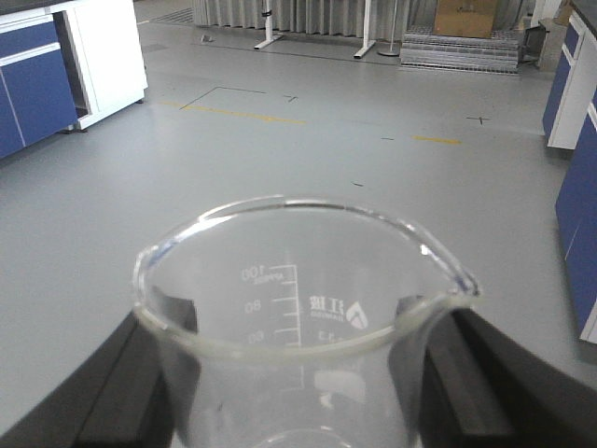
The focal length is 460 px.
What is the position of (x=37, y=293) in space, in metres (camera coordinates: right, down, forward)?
(-0.916, 0.301, 1.638)

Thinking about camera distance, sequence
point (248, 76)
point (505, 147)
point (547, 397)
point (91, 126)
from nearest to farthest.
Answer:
point (547, 397) → point (505, 147) → point (91, 126) → point (248, 76)

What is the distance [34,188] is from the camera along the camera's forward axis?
7.491ft

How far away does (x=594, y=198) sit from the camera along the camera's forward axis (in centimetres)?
145.9

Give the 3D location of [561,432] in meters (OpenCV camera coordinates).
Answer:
(0.041, 0.035, 0.072)

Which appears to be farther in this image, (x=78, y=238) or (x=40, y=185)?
(x=40, y=185)

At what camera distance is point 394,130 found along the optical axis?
9.421ft

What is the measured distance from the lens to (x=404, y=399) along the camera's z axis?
103mm

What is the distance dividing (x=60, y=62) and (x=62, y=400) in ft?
9.515

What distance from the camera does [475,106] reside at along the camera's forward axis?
3.206m

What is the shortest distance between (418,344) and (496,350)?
0.052 feet

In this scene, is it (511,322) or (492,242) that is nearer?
(511,322)

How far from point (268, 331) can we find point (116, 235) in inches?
76.69

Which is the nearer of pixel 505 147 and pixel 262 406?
pixel 262 406

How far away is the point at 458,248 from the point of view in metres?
1.837

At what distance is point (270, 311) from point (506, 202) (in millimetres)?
2234

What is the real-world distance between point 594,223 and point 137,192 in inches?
73.45

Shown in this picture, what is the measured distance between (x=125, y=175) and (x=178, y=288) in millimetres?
2426

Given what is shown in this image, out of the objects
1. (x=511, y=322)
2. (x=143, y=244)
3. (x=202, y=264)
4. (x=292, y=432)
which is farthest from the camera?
(x=143, y=244)

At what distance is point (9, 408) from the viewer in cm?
125.7

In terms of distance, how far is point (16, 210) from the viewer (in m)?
2.112

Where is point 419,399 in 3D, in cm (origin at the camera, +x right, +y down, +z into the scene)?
(2.8, 4.4, 10.7)

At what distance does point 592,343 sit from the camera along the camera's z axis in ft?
4.695
